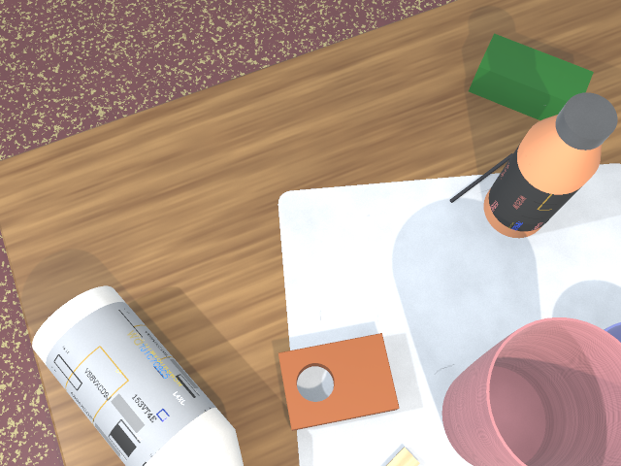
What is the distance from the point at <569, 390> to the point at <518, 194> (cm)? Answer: 12.9
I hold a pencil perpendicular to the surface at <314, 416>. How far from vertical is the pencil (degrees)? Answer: 0
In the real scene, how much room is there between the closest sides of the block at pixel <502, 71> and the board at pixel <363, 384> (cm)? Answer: 21.8
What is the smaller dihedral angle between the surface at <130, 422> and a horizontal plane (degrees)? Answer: 18
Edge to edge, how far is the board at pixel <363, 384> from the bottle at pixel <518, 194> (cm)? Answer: 12.2
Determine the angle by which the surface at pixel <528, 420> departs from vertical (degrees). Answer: 90
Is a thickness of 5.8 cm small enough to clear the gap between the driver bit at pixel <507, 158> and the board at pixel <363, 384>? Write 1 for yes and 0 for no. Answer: 1
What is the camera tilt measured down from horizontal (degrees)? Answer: 70
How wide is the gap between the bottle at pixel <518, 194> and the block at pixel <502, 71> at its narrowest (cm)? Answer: 5.8
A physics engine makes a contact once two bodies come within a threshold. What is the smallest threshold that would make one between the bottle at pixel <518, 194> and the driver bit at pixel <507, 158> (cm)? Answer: 0.9
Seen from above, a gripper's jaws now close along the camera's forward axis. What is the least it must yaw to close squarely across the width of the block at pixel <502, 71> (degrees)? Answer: 26
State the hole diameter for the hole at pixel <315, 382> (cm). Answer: 2.6
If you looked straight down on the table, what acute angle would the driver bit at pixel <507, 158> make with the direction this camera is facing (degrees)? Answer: 52
